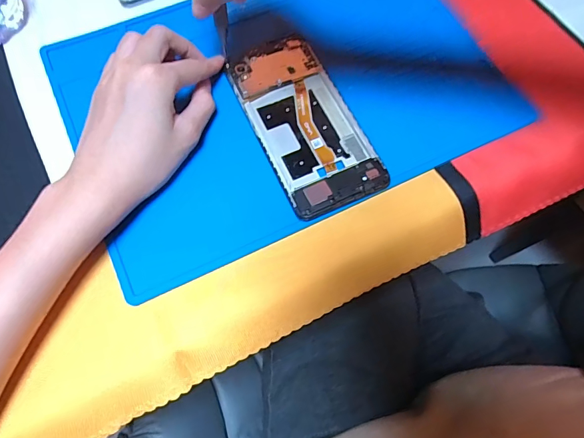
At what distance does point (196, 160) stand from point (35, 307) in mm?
133

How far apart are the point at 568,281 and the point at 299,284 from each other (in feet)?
1.505

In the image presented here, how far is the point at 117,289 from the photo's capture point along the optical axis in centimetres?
25.4

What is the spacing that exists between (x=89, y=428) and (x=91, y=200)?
13.5cm

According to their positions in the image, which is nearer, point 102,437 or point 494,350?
point 102,437

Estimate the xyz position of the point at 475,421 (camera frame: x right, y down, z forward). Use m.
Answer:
(0.149, 0.164, 0.331)

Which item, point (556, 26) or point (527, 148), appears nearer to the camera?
point (527, 148)

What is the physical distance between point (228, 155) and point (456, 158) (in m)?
0.166

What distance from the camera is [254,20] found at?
33.2cm

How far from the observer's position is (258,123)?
0.982 ft

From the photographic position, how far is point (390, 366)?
0.377 m

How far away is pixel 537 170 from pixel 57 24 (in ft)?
1.314

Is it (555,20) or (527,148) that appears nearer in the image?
(527,148)

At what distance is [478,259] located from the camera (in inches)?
42.62

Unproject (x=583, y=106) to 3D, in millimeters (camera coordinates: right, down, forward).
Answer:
(221, -86, 310)

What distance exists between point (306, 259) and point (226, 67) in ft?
0.540

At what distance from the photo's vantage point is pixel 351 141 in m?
0.295

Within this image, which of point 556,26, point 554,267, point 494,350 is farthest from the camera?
point 554,267

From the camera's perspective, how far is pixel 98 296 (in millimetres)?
252

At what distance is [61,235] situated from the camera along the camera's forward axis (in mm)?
227

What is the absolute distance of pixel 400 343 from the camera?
385 mm

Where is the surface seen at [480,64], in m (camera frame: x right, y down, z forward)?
(0.150, -0.123, 0.324)

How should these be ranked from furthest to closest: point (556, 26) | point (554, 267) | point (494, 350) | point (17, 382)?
point (554, 267), point (494, 350), point (556, 26), point (17, 382)
